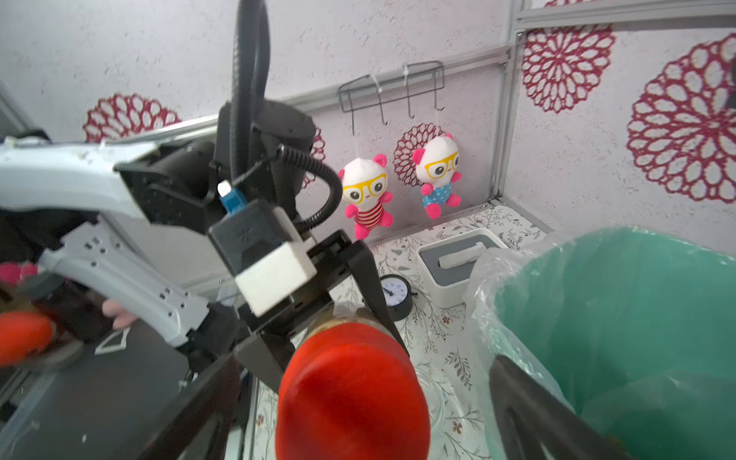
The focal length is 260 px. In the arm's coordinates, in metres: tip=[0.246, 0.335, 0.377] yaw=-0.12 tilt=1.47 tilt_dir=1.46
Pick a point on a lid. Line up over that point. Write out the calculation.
Lid: pixel (354, 411)
Going straight down, the gripper lands at: (366, 371)
Offset right in the image ≈ -0.006 m
Offset up in the image ≈ -0.010 m
Image right, in the arm's axes = (cos(yaw), sin(yaw)) = (cos(-0.12), sin(-0.12)) = (0.993, -0.120)
Image up, in the arm's axes = (-sin(yaw), cos(yaw)) = (0.120, 0.993)
Move = offset right × image right + offset up × image up = -0.006 × (0.993, -0.120) + (-0.010) × (0.120, 0.993) = (-0.007, -0.009) m
Target = tip + move = (0.246, 0.335) + (-0.007, -0.009) = (0.239, 0.326) m
Distance to move = √((-0.007)² + (-0.009)²) = 0.011 m
Lined up to begin with (within 0.02 m)? 0.011 < 0.02, so yes
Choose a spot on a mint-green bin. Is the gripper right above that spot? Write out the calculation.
Mint-green bin: pixel (619, 305)
Going straight down, the gripper lands at: (366, 371)
Offset right in the image ≈ 0.257 m
Offset up in the image ≈ 0.147 m
Image right, in the arm's axes = (cos(yaw), sin(yaw)) = (cos(-0.12), sin(-0.12)) = (0.993, -0.120)
Image up, in the arm's axes = (-sin(yaw), cos(yaw)) = (0.120, 0.993)
Move = offset right × image right + offset up × image up = 0.257 × (0.993, -0.120) + 0.147 × (0.120, 0.993) = (0.273, 0.115) m
Target = tip + move = (0.246, 0.335) + (0.273, 0.115) = (0.519, 0.450) m
Distance to move = √(0.273² + 0.115²) = 0.296 m
Lined up (within 0.02 m)? 0.296 ≥ 0.02, so no
